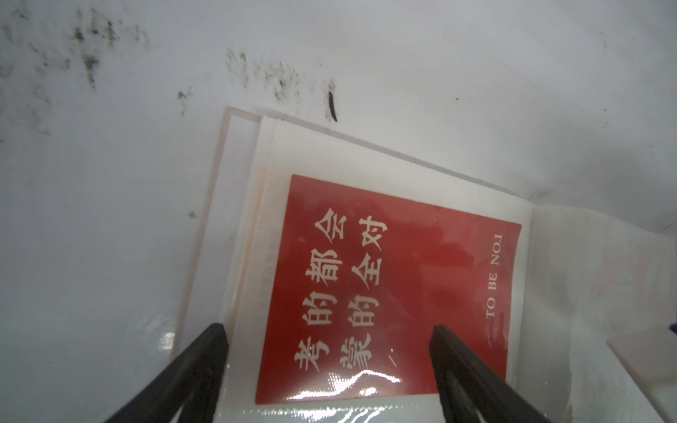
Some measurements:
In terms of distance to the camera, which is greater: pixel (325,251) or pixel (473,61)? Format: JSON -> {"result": "pixel (473,61)"}
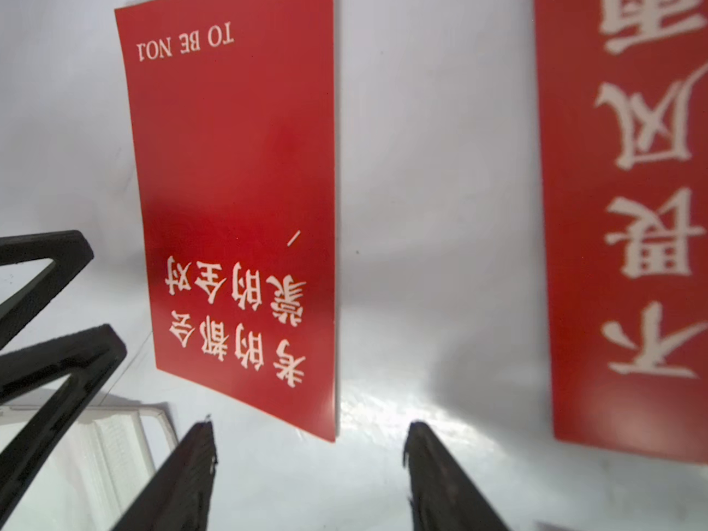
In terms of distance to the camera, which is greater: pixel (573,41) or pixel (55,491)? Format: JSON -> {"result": "pixel (55,491)"}
